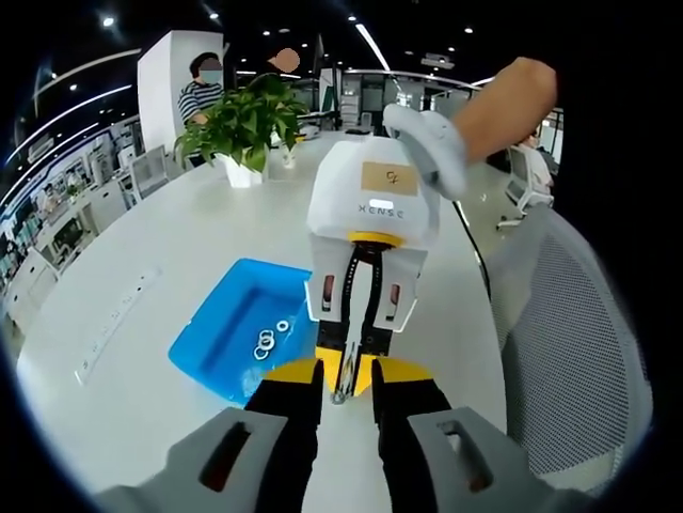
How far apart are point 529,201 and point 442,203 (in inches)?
63.28

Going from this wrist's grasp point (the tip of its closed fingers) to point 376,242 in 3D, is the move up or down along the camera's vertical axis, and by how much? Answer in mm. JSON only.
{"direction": "up", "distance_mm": 65}

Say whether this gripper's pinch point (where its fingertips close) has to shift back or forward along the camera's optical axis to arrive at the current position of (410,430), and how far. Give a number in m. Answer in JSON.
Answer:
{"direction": "back", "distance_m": 0.063}

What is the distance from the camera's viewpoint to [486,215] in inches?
83.26

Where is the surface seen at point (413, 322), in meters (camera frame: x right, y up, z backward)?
(0.086, -0.082, -0.267)

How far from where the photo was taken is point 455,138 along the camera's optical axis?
8.9 centimetres

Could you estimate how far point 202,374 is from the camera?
19.3 centimetres

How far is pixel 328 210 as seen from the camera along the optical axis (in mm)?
98

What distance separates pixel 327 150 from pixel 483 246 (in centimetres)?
150.1

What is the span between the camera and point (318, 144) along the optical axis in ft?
3.620

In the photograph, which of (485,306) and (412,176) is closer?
(412,176)

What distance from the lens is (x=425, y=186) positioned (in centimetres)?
9.9

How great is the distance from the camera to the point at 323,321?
160mm

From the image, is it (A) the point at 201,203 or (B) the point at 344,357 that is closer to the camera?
(B) the point at 344,357

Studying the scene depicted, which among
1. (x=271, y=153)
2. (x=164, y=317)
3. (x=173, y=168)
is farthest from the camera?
(x=173, y=168)

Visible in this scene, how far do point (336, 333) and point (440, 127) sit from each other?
0.485 feet

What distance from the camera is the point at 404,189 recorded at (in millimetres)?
92

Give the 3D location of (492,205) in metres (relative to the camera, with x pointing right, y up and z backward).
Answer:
(1.823, 0.637, -2.318)

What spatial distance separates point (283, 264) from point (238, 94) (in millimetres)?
538

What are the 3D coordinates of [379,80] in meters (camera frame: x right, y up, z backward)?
(0.836, 4.358, -4.278)

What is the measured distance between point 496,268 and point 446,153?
31.4cm

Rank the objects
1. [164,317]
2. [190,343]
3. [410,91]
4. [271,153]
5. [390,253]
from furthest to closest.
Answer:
[410,91]
[271,153]
[164,317]
[190,343]
[390,253]

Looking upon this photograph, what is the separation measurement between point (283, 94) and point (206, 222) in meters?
0.399

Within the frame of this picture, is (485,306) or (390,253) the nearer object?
(390,253)

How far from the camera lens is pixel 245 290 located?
0.289 metres

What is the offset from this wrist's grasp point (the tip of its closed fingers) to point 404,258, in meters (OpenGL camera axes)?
(0.038, 0.058, -0.040)

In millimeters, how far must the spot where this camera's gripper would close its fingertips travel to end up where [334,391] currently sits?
71
